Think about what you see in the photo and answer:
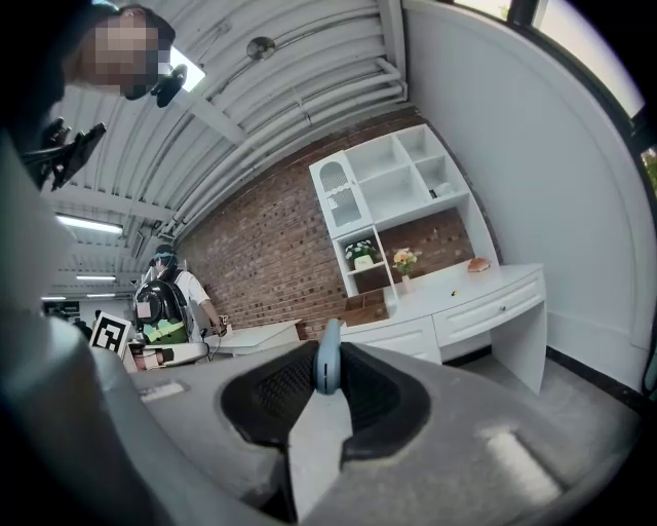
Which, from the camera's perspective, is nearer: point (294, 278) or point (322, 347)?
point (322, 347)

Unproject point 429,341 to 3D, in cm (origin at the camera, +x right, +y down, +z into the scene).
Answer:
(39.5, 31.2, 51.4)

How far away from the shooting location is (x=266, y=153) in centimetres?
150.0

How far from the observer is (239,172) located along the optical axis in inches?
62.20

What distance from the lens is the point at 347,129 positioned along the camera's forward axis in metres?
1.40

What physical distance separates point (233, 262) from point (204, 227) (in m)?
1.00

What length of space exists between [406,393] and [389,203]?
131.9 cm

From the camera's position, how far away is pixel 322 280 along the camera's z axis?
4.533 feet

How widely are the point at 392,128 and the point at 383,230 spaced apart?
1150mm

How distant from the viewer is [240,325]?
166.8cm

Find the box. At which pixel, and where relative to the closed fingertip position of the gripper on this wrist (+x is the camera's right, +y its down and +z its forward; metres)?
(366, 304), offset (0.173, 0.134, 0.567)

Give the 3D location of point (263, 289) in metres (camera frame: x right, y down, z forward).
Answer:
(-0.719, 0.282, 1.580)

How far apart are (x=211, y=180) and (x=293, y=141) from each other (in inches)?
41.75

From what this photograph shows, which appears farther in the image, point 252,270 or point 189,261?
point 189,261

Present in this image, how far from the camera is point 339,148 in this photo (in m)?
1.42

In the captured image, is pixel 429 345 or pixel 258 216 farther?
pixel 258 216

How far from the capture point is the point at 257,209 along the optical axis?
168.2cm

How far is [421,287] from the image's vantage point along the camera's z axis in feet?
3.38
